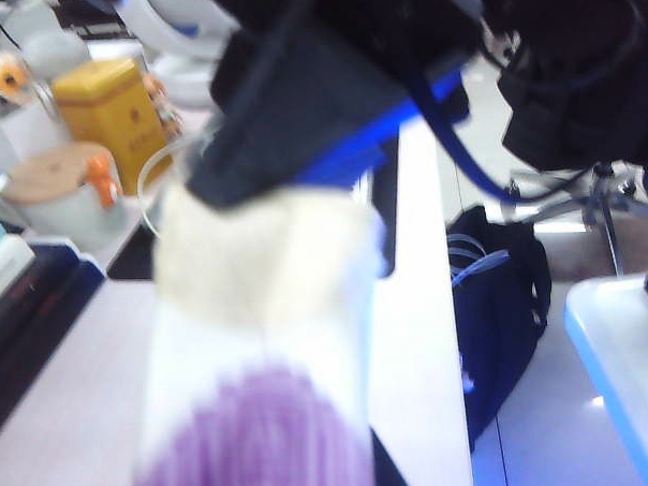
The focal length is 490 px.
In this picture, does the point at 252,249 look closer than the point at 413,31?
Yes

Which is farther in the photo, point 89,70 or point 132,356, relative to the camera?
point 89,70

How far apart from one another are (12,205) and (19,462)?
228 millimetres

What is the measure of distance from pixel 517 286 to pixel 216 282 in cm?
98.1

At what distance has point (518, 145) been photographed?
42.50 inches

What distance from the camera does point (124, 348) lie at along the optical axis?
0.385m

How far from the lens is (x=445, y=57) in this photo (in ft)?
0.400

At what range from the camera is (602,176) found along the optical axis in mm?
1218

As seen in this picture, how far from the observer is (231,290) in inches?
3.69

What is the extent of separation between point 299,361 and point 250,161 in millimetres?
41

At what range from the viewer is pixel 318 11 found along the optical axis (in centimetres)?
12.3

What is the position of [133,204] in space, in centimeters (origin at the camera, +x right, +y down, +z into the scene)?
(-20.8, -4.2, 53.7)

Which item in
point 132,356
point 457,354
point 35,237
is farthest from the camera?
point 35,237

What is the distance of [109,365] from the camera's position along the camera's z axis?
37.3 cm

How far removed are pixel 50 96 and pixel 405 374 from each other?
0.443m

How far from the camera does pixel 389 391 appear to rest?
1.066ft

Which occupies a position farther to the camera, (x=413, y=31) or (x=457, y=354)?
(x=457, y=354)

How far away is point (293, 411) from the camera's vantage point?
85 millimetres

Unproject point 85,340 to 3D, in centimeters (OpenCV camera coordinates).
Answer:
(-19.2, 7.8, 39.6)

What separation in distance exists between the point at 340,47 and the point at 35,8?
2.026 ft

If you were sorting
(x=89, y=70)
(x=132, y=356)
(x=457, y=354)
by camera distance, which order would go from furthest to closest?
(x=89, y=70), (x=132, y=356), (x=457, y=354)

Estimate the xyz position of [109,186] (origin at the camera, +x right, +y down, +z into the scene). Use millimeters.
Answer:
(-196, -52, 452)

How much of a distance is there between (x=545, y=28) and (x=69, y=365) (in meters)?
0.383
